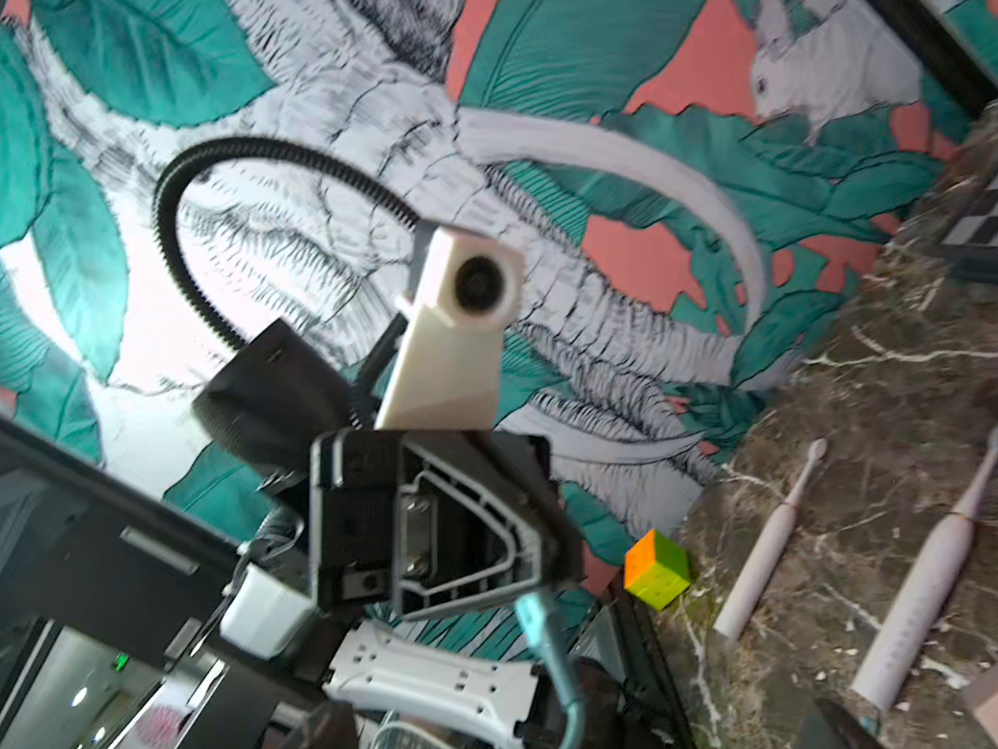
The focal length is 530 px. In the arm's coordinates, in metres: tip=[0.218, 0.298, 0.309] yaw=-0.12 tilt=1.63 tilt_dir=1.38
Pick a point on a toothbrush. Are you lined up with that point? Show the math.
Toothbrush: at (944, 553)
Where the gripper would land, going straight down: below the image
Error right in the image: about 0.055 m
Error up in the image: about 0.237 m
Image right, in the arm's axes = (cos(yaw), sin(yaw)) = (cos(-0.12), sin(-0.12)) = (0.993, -0.120)
Image up, in the arm's axes = (-sin(yaw), cos(yaw)) = (0.120, 0.993)
Move = error right * image right + error up * image up = 0.055 * (0.993, -0.120) + 0.237 * (0.120, 0.993) = (0.083, 0.229) m
Target = tip + move = (0.218, 0.298) + (0.083, 0.229) = (0.301, 0.527) m
Length of the move = sqrt(0.083^2 + 0.229^2) = 0.244 m
Lined up (within 0.02 m)? 0.244 >= 0.02, so no
